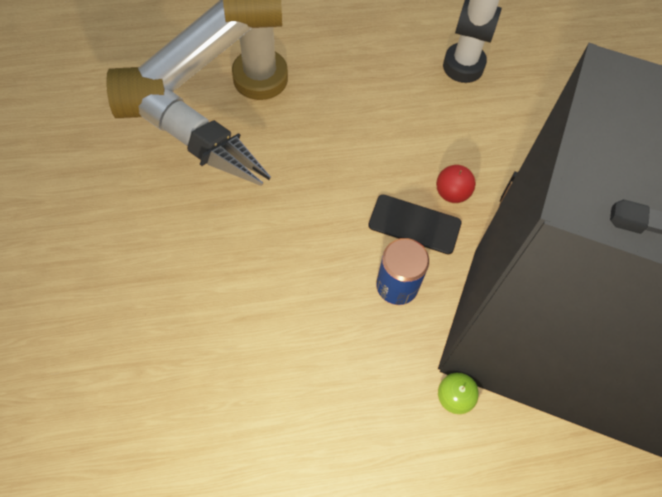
Input: Find the depth of the surface at [455, 216]. Answer in cm. Answer in JSON.
Output: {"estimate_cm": 114.3}
Input: How much is the distance from the can @ [402, 271] to the plug @ [635, 217], in cm? Answer in JSON.
Output: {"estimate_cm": 44.9}
Input: Can you tell if the phone @ [415, 224] is more than 70 cm away from the camera? Answer in JSON.
Output: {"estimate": true}
Input: Estimate the distance between the camera and the surface at [103, 334]. Answer in cm. Answer in JSON.
Output: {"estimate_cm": 102.1}
Input: Can you tell how far the plug @ [635, 217] is from the camera, in cm? Answer in JSON.
Output: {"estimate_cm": 55.3}
